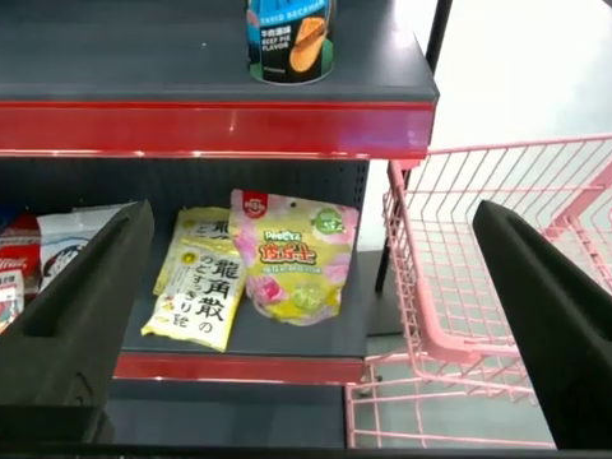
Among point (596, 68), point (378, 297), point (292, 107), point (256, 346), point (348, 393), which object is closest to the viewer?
point (292, 107)

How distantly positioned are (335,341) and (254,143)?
407 mm

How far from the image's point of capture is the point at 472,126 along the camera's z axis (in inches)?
77.84

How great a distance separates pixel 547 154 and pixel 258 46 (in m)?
1.797

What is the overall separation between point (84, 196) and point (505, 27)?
2761 millimetres

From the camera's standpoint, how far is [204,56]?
0.338 m

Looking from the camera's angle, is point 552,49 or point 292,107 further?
point 552,49

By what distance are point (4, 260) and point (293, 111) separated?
0.615 m

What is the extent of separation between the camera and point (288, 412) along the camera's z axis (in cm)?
93.6

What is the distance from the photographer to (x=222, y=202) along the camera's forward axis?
2.543ft

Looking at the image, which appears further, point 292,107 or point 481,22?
point 481,22

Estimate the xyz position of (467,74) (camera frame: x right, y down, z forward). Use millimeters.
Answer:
(851, -822, 2288)

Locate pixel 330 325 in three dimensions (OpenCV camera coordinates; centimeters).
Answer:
(3.7, 14.9, 64.8)

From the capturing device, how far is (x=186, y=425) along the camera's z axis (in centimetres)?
91.0

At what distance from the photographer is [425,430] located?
39.05 inches

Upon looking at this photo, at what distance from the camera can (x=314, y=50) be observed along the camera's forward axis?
293 millimetres

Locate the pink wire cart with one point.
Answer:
(458,347)

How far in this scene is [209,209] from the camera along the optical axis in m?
0.776
